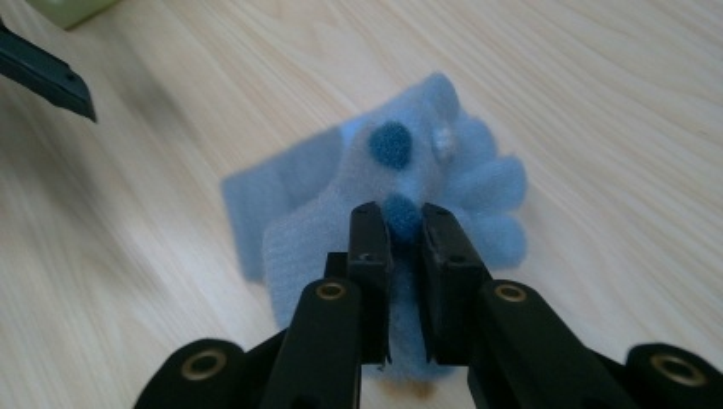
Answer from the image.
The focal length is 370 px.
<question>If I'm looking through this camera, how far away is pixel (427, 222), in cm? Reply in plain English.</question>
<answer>From the look of it, pixel (427, 222) is 9.2cm from the camera.</answer>
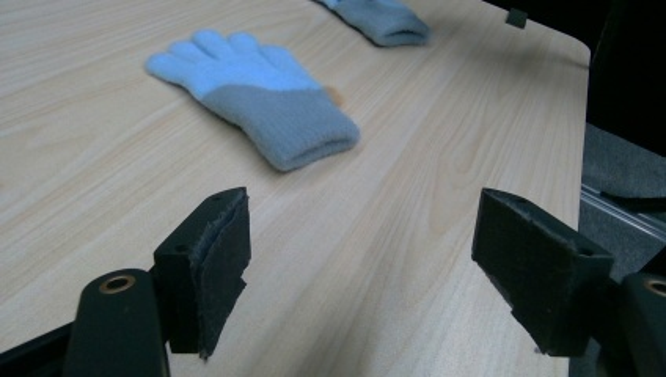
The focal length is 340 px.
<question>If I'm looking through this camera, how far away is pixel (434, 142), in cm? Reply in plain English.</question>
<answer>From the look of it, pixel (434, 142) is 21.1cm from the camera.</answer>
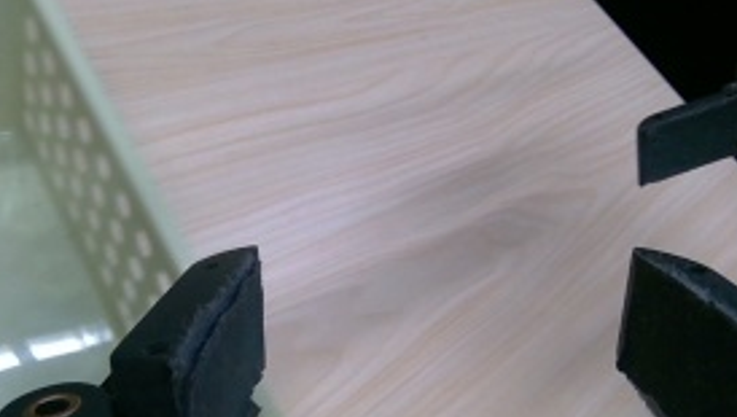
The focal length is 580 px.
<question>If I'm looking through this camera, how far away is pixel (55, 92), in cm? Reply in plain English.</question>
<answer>From the look of it, pixel (55, 92) is 20.7cm from the camera.</answer>
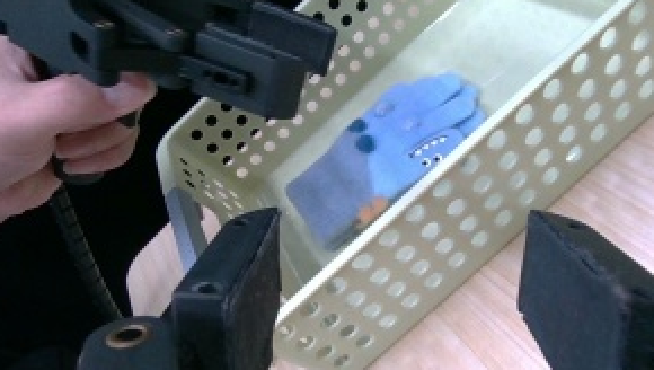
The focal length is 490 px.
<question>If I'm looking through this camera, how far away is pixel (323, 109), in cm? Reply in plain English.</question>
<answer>From the look of it, pixel (323, 109) is 39.0cm from the camera.</answer>
